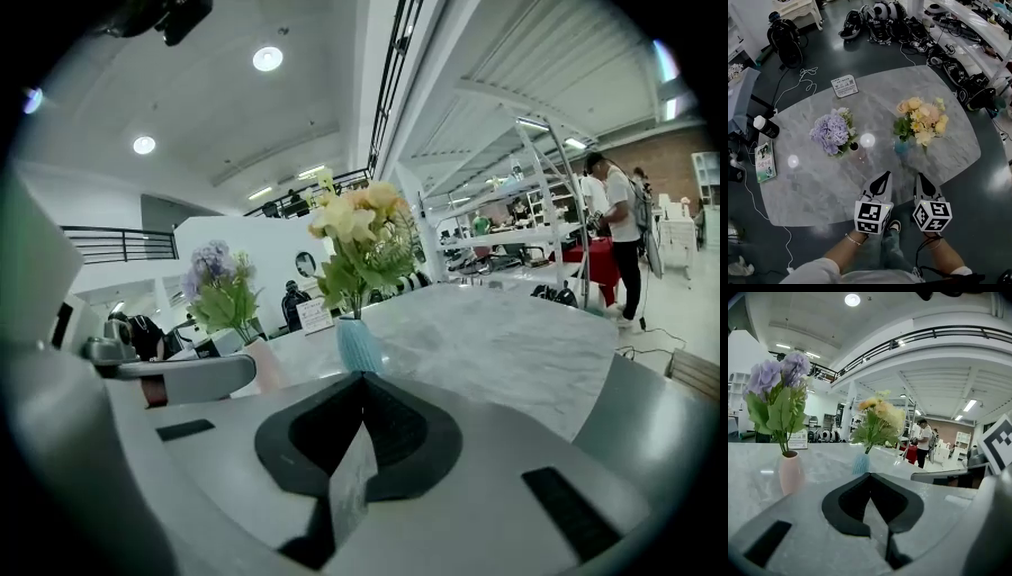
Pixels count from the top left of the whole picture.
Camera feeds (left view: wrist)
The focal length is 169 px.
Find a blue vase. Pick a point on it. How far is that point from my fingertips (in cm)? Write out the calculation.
Where the fingertips would meet: pixel (354, 370), depth ≈ 10.7 cm
Blue vase: pixel (361, 343), depth ≈ 22.3 cm
Ahead = object depth - fingertip depth = 22.3 - 10.7 = 11.6 cm
Right of the fingertips ≈ 0.3 cm
Down from the fingertips ≈ 1.9 cm
Total distance = √(ahead² + right² + down²) = √(11.6² + 0.3² + 1.9²) = 11.8 cm
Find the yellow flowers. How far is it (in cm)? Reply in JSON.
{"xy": [355, 224], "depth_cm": 16.2}
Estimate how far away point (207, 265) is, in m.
0.20
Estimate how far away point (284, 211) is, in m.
4.92
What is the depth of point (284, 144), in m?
4.64
